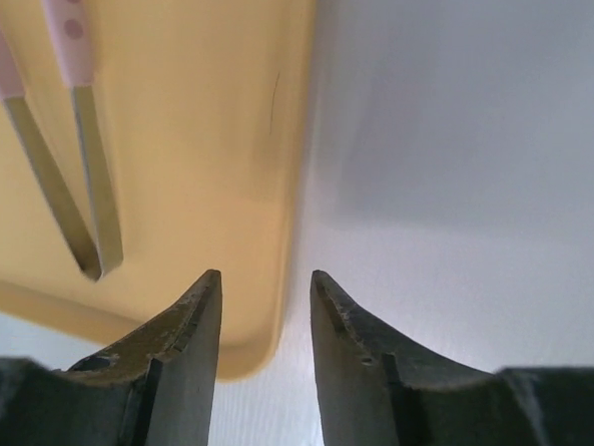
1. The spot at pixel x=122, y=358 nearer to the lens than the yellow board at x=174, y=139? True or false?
true
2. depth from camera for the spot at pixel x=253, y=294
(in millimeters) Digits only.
182
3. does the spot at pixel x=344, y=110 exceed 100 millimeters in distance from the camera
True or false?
true
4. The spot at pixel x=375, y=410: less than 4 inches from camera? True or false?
true
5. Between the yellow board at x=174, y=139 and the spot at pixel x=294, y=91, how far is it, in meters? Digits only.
0.053
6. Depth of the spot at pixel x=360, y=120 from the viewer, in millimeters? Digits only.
148
